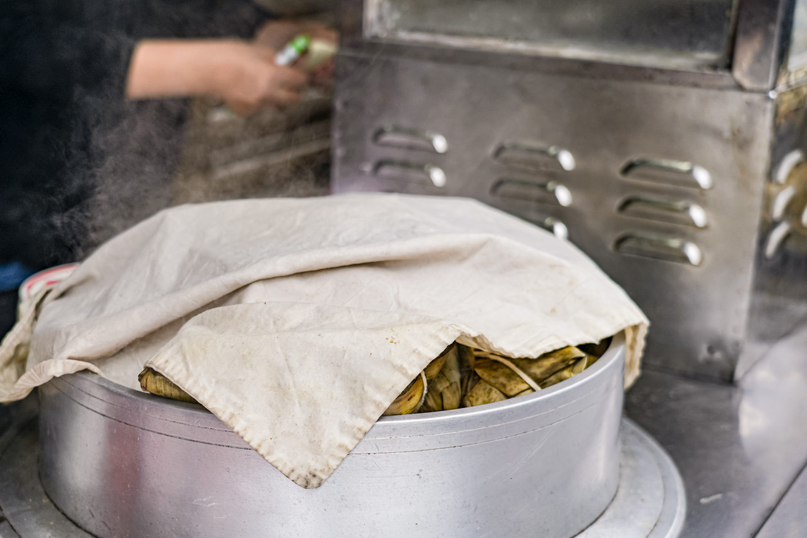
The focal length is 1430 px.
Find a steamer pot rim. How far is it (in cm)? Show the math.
Position in the image: (400, 419)
Edges: (48, 383), (622, 358)
Span in pixels = sqrt((622 - 48)^2 + (383 - 358)^2) = 575 px
Real span ≈ 40.9 cm
Distance = focal length * real span / span in pixels = 1430 * 40.9 / 575 = 101.7 cm
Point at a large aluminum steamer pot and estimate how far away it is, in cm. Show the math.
Position in the image: (358, 508)
Edges: (43, 484), (617, 480)
Span in pixels = sqrt((617 - 43)^2 + (484 - 480)^2) = 574 px
Real span ≈ 40.6 cm
Distance = focal length * real span / span in pixels = 1430 * 40.6 / 574 = 101.1 cm
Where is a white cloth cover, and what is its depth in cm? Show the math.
Position in the image: (311, 310)
Edges: (8, 335), (619, 290)
Span in pixels = sqrt((619 - 8)^2 + (335 - 290)^2) = 613 px
Real span ≈ 45.6 cm
Distance = focal length * real span / span in pixels = 1430 * 45.6 / 613 = 106.4 cm
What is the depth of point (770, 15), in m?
1.249
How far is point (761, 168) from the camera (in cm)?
129.6
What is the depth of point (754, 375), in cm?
140.6
